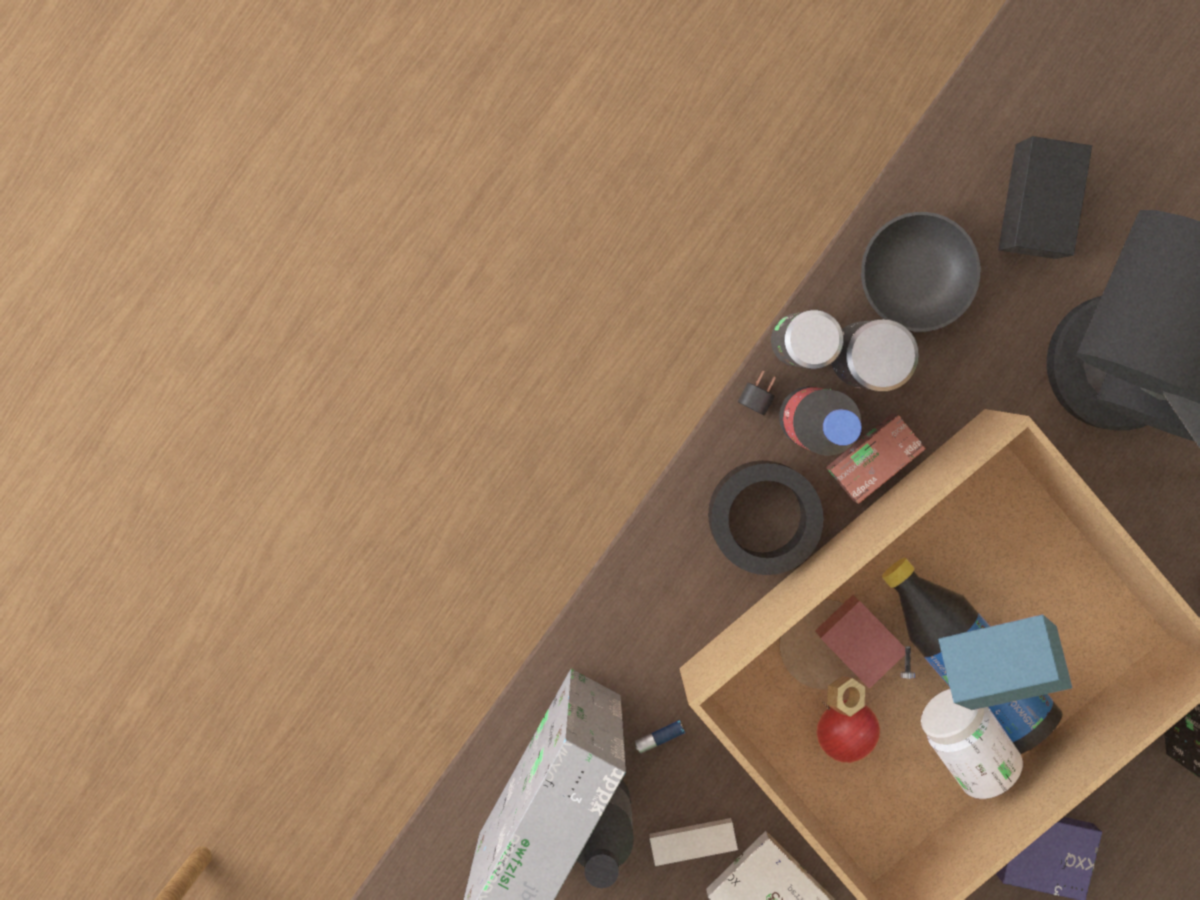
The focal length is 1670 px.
What's the camera depth reading for the charger at <757, 397>? (in meters)
Answer:
1.64 meters
What depth would a depth sensor at the camera report for the point at <726, 372>? (in meters)
Answer:
2.36 meters
How far into the scene is the battery at <659, 736>, counting from the camera? (in meters)
Answer:
1.67 meters
Checking: how far is the bowl at <920, 271> from my camera right now? (in meters)
Answer:
1.65 meters
Using depth, how far is the bottle at <820, 420> from the battery at <659, 736>? (in meters)
Answer:
0.39 meters
Could you estimate how far the point at <982, 431> is from the camera? (in meters)
Answer:
1.59 meters
How far apart are the bowl at <920, 271> and the charger at <757, 397> in real space, point to point? (in meters)
Answer:
0.21 meters
Check whether the distance from the camera to the bottle at <820, 420> is below 1 meter. Return a boolean.
Answer:
False
